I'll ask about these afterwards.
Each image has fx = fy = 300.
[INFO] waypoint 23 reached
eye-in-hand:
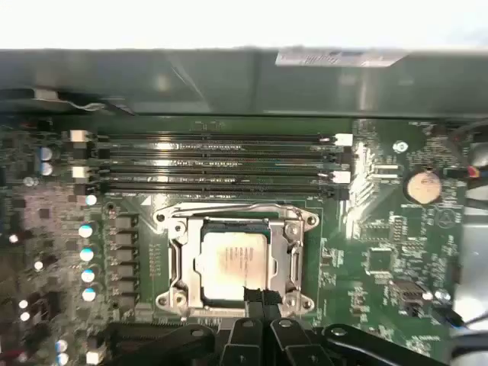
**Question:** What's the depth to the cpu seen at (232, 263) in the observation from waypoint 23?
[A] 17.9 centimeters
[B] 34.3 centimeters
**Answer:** A

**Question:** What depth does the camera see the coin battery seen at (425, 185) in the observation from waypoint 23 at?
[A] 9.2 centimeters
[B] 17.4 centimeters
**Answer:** B

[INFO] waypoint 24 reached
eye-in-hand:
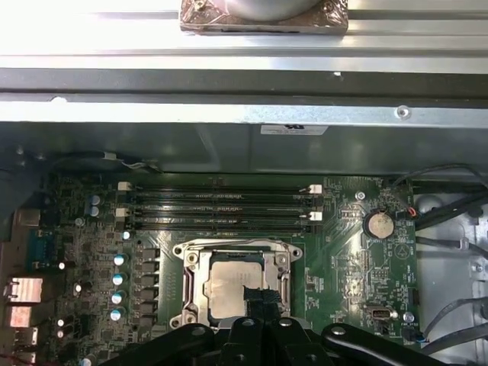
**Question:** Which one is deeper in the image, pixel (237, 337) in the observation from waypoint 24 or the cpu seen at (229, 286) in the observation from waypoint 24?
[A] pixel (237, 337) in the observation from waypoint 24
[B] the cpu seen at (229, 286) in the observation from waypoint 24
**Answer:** B

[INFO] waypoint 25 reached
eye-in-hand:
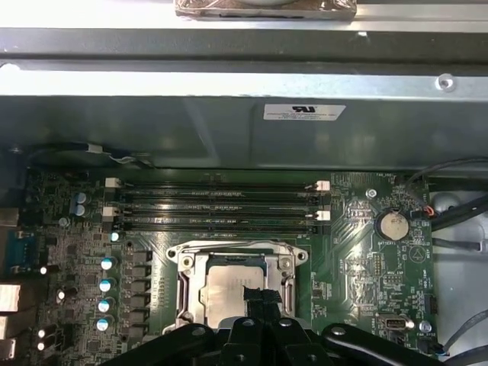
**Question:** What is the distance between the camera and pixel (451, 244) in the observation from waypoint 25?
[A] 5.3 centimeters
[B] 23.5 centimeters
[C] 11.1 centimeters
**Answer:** B

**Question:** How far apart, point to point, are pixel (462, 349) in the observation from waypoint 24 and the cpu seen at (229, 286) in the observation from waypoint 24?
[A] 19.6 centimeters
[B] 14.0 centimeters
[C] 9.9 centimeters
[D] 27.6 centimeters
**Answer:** A

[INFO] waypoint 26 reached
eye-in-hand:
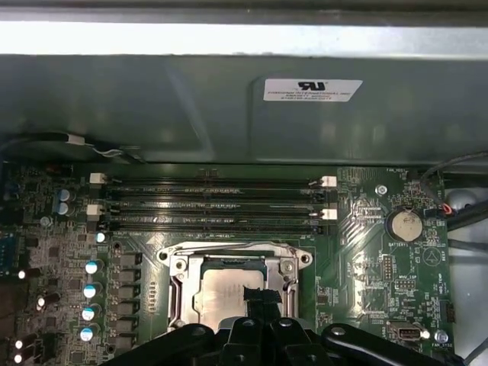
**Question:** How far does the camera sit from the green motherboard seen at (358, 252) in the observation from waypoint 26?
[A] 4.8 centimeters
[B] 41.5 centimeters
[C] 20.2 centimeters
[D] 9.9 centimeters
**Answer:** C

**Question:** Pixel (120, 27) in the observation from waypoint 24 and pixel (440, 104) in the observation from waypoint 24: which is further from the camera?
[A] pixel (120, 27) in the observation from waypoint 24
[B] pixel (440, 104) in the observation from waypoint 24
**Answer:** A

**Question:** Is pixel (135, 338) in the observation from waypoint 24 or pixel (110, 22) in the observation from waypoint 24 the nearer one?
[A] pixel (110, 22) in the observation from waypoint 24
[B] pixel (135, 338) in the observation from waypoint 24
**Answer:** B

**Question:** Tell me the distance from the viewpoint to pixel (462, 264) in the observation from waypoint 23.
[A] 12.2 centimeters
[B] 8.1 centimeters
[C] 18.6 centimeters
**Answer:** C

